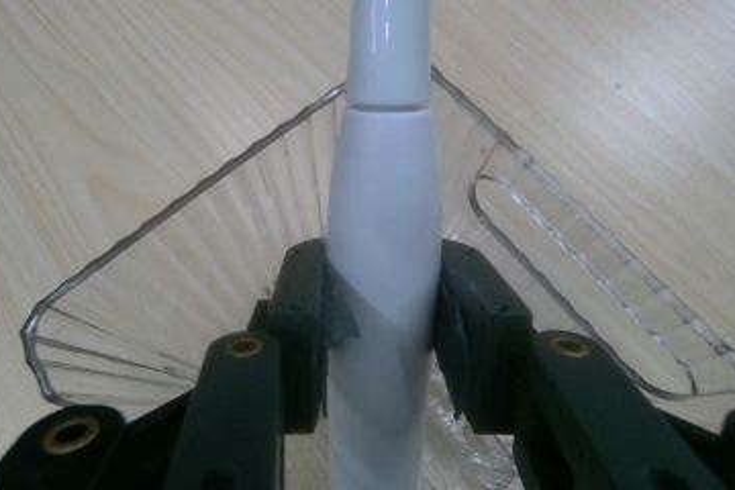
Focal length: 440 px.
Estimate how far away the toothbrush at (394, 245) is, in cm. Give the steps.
Physical size ≈ 2.3 cm
Endpoints: (327, 245), (439, 245)
Size in the image = 439 - 327 = 112 px
Depth = focal length · physical size / size in the image = 440 · 2.3 / 112 = 9.0 cm
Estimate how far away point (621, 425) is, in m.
0.054
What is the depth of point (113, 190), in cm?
20.6
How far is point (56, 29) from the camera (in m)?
0.243
